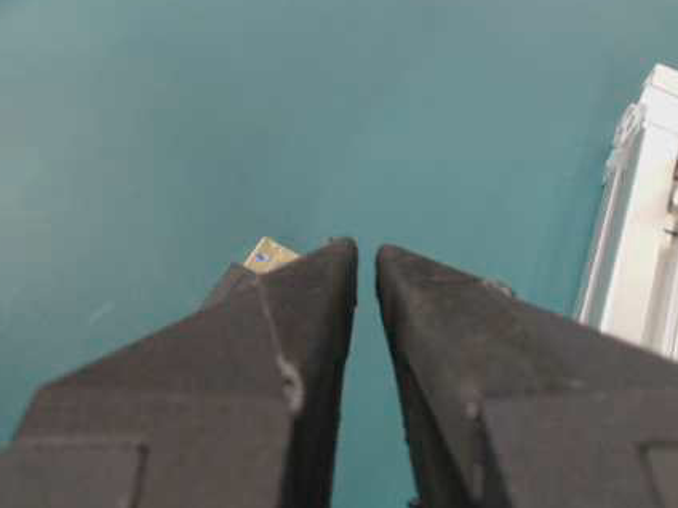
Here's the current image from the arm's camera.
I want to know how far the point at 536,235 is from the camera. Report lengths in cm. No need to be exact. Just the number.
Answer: 29
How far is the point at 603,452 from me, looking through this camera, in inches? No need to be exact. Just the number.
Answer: 3
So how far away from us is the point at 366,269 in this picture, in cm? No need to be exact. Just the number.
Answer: 27
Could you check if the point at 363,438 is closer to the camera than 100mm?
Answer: no
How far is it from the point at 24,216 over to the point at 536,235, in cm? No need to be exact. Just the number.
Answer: 14
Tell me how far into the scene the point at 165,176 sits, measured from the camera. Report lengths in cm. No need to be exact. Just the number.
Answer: 27
